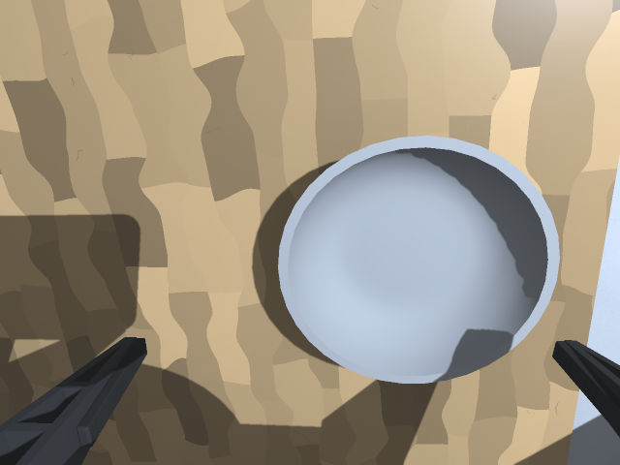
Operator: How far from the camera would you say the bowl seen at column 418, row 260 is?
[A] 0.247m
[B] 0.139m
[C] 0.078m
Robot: B
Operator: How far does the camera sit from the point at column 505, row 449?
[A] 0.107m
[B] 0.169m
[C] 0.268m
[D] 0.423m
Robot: B
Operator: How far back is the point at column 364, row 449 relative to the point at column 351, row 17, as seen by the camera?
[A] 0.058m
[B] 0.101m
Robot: A
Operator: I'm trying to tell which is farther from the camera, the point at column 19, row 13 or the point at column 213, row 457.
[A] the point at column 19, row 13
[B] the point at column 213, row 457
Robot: B
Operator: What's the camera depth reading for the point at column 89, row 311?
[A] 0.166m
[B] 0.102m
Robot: A
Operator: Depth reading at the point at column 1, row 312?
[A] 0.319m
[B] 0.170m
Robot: B
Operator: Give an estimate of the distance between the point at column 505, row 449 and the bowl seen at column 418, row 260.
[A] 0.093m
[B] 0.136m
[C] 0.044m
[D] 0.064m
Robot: A
